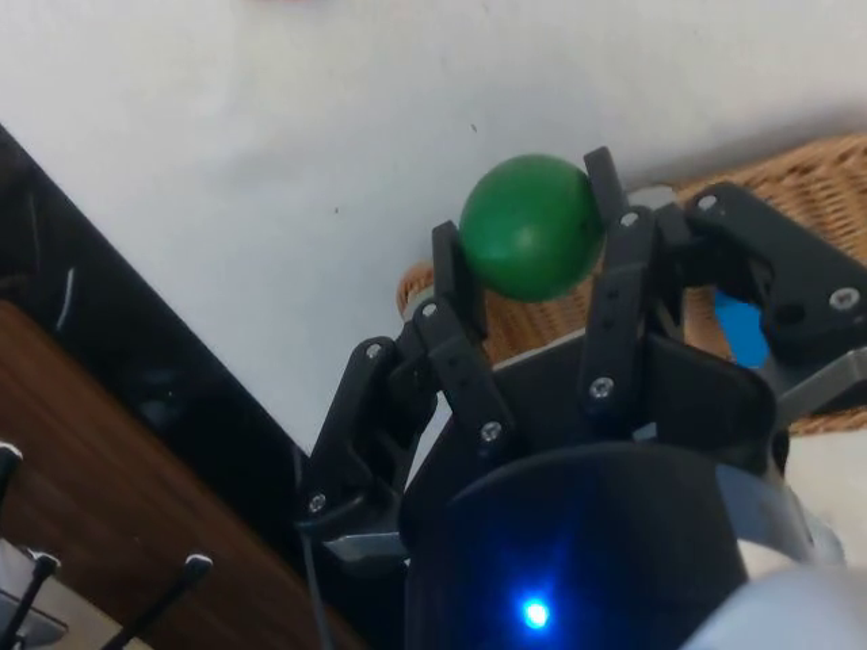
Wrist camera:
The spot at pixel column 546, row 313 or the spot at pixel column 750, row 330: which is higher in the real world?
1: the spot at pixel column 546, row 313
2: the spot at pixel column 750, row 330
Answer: 2
